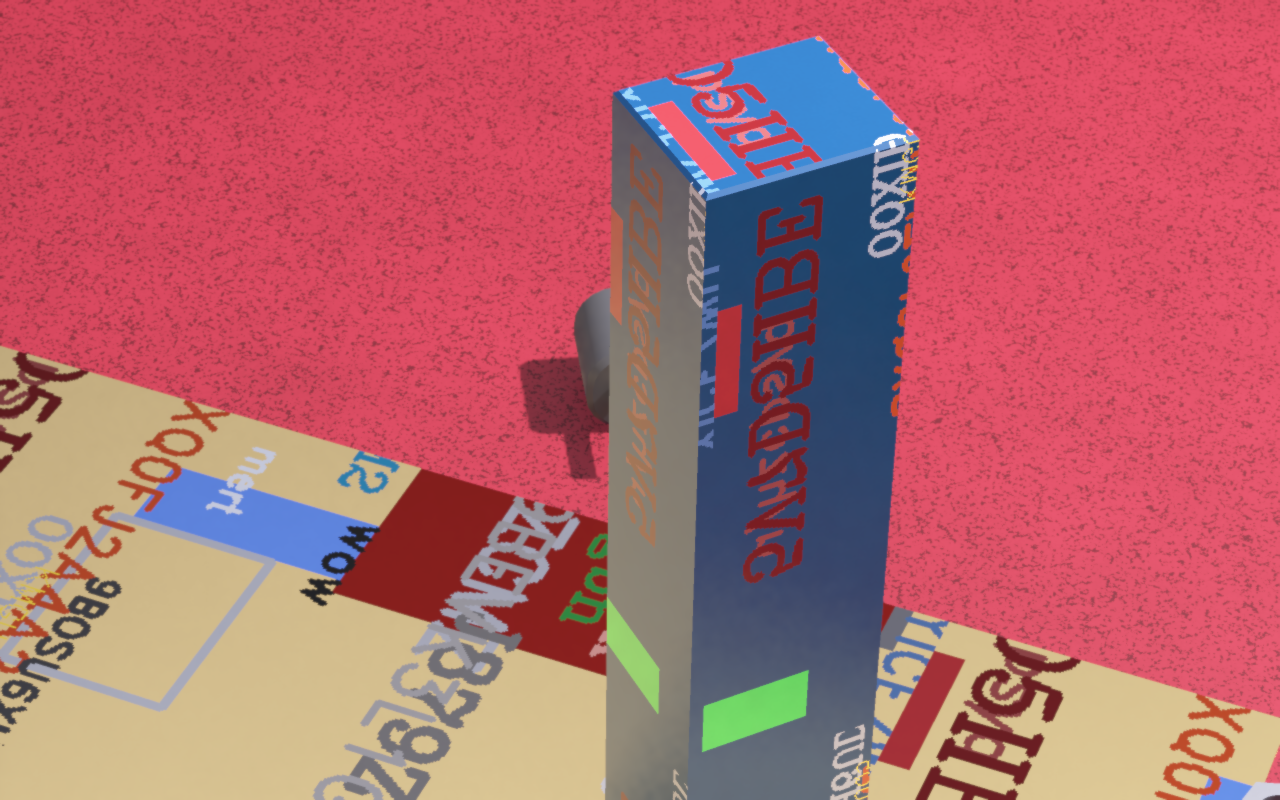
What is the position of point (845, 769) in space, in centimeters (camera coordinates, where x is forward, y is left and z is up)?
(70.2, -4.1, -7.4)

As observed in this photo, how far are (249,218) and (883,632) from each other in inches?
8.87

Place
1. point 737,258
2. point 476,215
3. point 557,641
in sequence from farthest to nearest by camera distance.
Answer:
point 476,215 > point 557,641 > point 737,258

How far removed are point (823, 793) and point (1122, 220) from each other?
0.277 metres

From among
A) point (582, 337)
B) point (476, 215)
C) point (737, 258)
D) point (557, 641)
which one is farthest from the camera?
point (476, 215)

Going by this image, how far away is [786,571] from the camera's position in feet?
2.159

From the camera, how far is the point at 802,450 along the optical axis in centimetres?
64.0

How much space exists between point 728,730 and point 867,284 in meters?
0.104

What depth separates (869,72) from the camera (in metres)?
0.984

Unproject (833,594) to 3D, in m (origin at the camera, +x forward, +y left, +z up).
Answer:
(0.668, -0.037, -0.037)

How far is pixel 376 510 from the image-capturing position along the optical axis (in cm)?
83.6

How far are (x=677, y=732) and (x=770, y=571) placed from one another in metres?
0.043

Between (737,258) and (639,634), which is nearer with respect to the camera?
(737,258)

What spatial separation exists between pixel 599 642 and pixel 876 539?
15.0 centimetres

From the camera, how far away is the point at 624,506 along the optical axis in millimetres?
670

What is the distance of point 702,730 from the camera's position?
0.674m

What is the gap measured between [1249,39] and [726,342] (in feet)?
1.401

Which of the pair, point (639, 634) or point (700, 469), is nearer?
point (700, 469)

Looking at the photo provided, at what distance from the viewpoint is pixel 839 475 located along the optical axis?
0.649m

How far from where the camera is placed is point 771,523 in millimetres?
648

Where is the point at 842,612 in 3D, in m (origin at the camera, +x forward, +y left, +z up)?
(0.673, -0.039, -0.041)

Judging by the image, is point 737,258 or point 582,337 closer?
point 737,258

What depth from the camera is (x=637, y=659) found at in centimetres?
68.8
